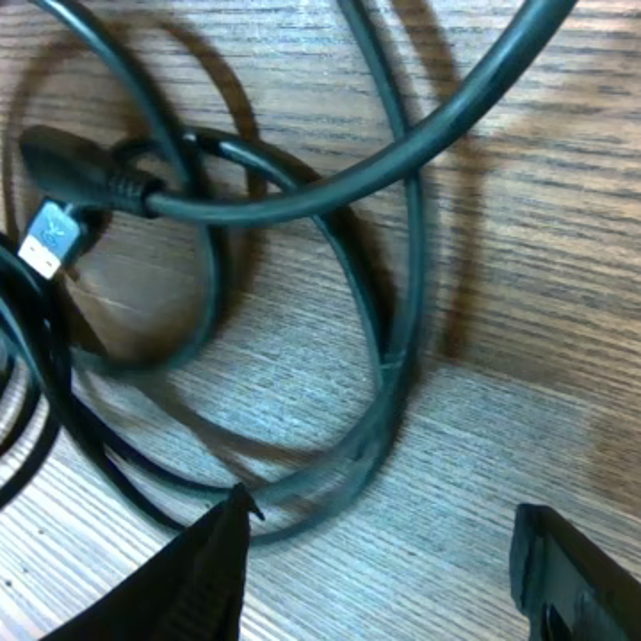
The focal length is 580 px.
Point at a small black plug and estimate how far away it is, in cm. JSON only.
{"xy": [75, 170], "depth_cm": 12.9}
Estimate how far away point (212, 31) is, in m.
0.122
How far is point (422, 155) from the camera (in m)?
0.091
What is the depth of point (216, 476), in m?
0.163
